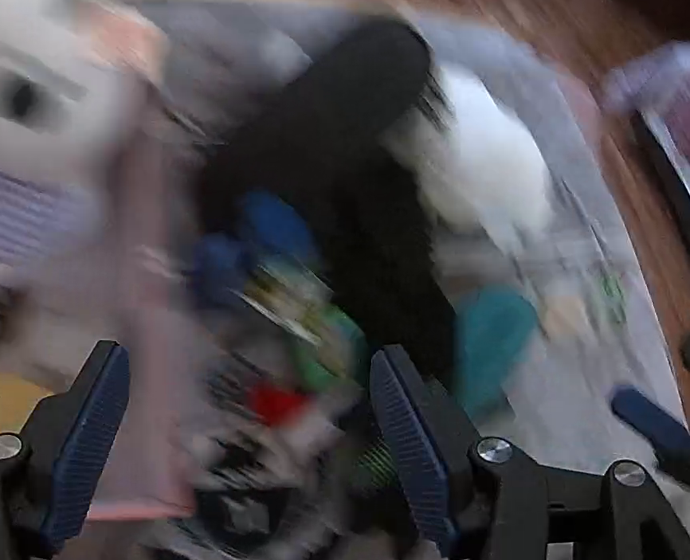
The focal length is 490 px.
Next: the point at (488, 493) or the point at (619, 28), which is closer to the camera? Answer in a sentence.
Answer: The point at (488, 493) is nearer.
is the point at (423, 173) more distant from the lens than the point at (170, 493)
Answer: yes
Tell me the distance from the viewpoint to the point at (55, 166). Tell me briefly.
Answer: Roughly 0.24 m from the viewpoint.
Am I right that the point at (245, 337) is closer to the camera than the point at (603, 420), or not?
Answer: yes
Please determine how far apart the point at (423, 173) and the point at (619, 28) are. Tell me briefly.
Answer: approx 2.29 m
